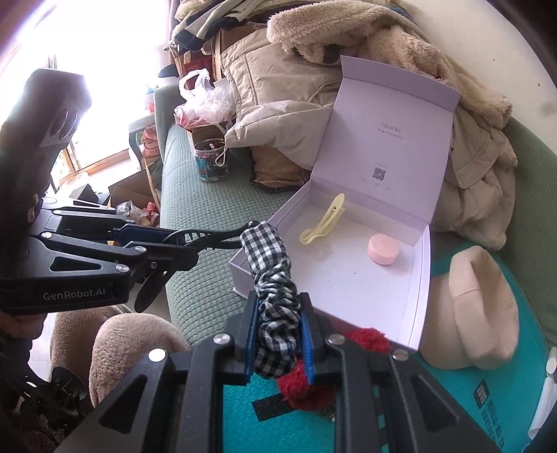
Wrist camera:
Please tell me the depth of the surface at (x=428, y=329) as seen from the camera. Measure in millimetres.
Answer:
204 mm
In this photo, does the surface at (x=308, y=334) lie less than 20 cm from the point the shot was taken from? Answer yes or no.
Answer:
Yes
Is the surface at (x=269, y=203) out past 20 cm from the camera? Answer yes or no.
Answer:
Yes
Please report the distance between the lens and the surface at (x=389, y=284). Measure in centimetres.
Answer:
27.8 cm
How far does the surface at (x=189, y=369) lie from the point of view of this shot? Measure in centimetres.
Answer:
5.8 cm
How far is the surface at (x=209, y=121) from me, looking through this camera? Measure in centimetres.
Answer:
39.1 cm
